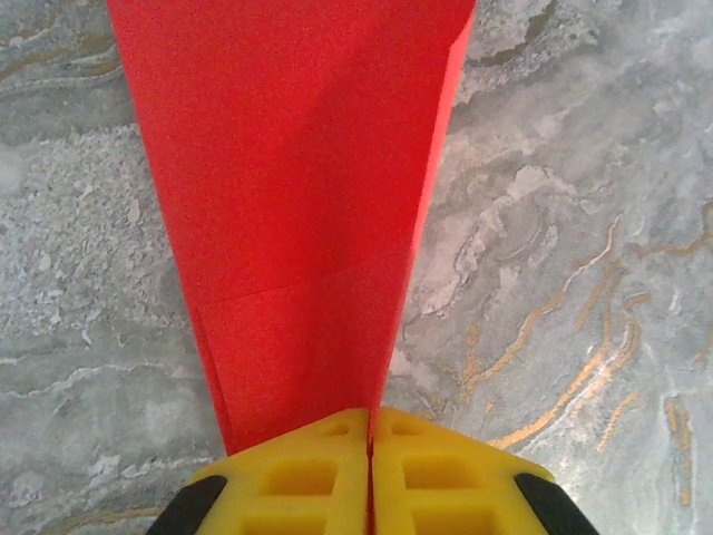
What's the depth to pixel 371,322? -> 0.104 metres
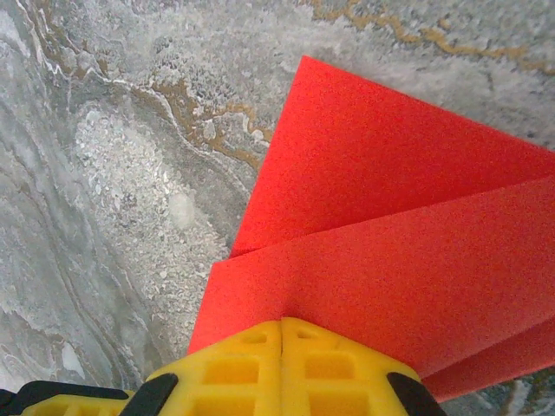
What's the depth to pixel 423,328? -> 0.072 metres
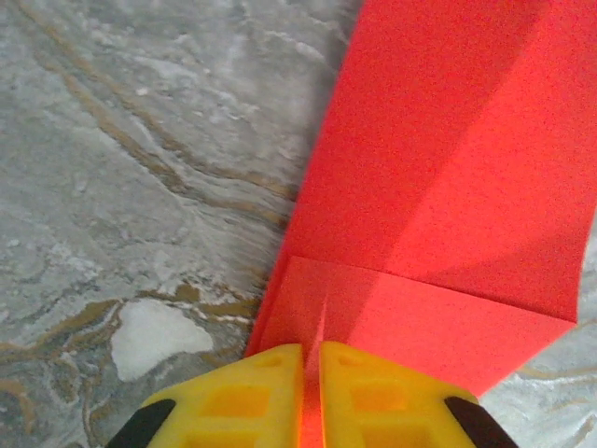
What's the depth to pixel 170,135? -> 0.077 metres
